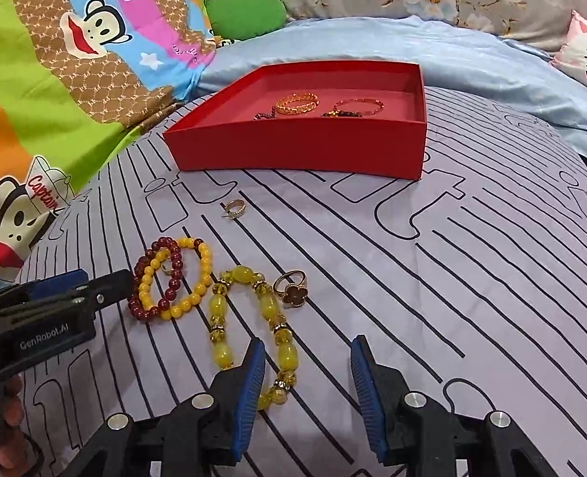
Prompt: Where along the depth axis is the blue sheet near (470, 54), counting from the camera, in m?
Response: 0.485 m

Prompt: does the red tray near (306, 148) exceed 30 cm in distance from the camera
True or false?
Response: false

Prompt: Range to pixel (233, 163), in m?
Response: 0.264 m

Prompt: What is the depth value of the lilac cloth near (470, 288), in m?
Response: 0.142 m

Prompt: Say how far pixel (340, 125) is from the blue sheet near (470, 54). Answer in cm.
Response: 59.1 cm

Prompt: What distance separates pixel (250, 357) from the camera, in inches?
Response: 3.9 in

